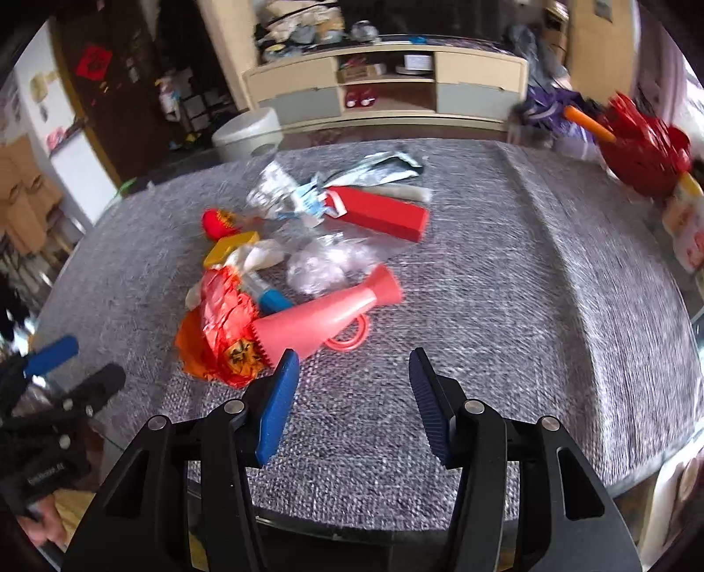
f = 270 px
In the comparison between the pink cone located at x=325, y=314 and the red box located at x=380, y=214, the closer to the camera is the pink cone.
When the surface at x=510, y=479 and the surface at x=152, y=372 are compared by camera distance, the farther is the surface at x=152, y=372.
Along the camera's viewing axis, the surface at x=363, y=184 is 23.9 centimeters out.
Relative to the camera, the surface at x=535, y=223 sits at a depth of 20.4 centimeters.
Of the surface at x=495, y=310 and the surface at x=335, y=92, the one farther from the camera is the surface at x=335, y=92.
Measured point to point, the pink cone located at x=325, y=314 and the red box located at x=380, y=214 are 8.4 centimeters apart.
